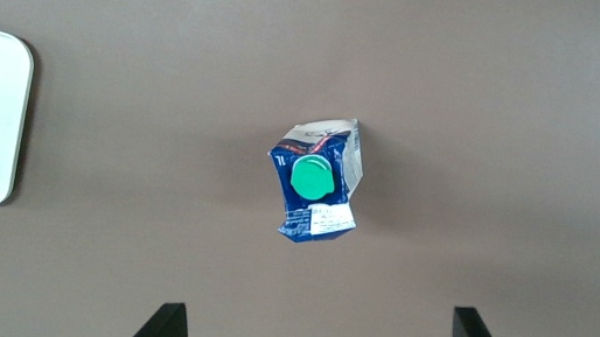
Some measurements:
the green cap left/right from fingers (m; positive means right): -0.020
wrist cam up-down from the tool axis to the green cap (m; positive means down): -0.017
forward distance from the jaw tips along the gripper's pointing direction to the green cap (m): 0.184
